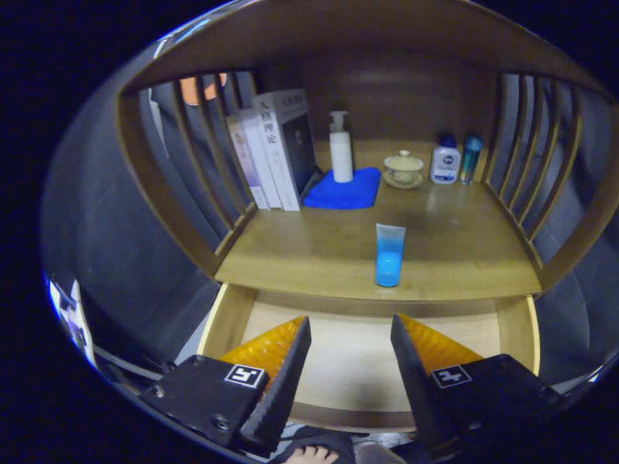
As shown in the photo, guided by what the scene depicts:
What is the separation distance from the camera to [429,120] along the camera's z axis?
325 mm

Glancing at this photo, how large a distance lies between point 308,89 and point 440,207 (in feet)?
1.288

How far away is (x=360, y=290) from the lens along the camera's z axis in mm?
252

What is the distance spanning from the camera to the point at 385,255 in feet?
0.829

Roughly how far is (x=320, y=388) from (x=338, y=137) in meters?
0.519

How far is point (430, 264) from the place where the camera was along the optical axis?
254 millimetres

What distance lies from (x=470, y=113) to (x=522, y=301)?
16.98 inches

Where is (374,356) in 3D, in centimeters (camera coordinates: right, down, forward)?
(8.8, 22.3, 26.3)

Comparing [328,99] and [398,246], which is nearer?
[398,246]

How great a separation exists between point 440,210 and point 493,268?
165 millimetres

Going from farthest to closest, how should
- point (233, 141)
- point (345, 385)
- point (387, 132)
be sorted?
point (387, 132) > point (233, 141) > point (345, 385)

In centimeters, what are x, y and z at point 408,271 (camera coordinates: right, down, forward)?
(13.0, 6.1, 25.5)

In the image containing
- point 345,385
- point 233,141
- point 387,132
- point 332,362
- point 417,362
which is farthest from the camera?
point 387,132

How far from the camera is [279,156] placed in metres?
0.329

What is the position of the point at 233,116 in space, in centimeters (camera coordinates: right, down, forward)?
(-14.2, -22.0, 28.7)

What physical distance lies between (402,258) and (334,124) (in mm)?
326

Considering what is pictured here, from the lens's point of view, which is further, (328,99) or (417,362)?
(328,99)

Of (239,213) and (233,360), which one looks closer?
(233,360)

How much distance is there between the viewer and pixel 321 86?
33.4cm

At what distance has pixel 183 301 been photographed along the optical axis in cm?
98.5

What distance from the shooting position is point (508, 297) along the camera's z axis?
175mm

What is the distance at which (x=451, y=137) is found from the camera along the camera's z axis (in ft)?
1.040

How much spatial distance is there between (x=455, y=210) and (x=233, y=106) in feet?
1.555
